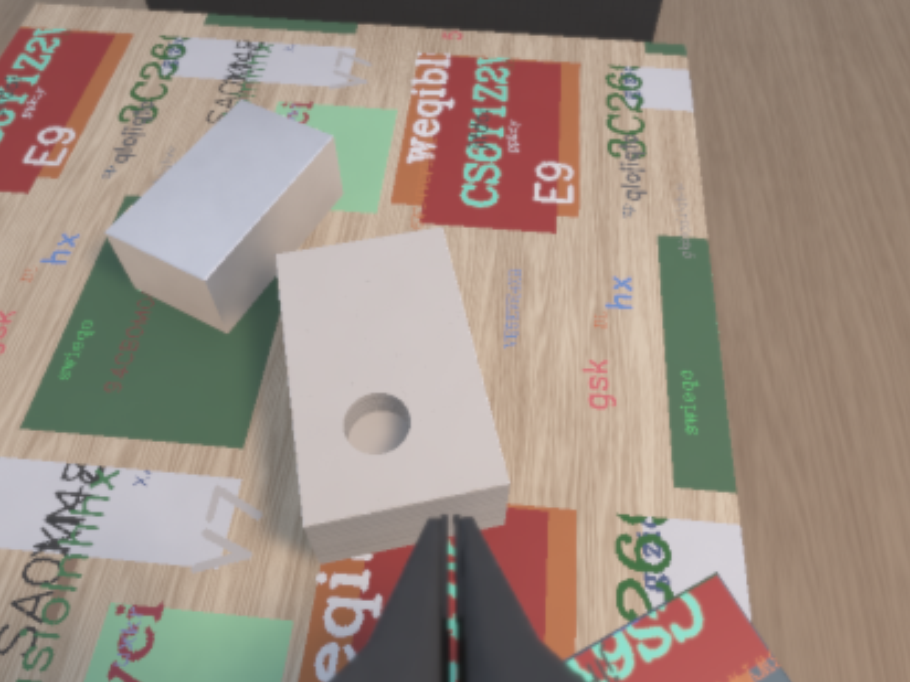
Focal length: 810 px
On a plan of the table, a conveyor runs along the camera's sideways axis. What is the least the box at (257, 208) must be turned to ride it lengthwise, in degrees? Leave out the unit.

62

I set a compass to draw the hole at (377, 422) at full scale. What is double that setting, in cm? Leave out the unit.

3.1

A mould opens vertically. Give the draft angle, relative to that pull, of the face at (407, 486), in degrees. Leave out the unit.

90

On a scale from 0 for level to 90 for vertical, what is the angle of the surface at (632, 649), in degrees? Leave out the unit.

0

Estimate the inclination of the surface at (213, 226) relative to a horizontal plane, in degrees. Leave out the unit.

0

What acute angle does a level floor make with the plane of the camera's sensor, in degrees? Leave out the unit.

31

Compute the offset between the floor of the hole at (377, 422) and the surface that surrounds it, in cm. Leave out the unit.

1.9

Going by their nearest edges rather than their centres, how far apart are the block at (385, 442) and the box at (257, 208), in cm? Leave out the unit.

2.2

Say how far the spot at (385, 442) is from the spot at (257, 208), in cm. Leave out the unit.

15.3

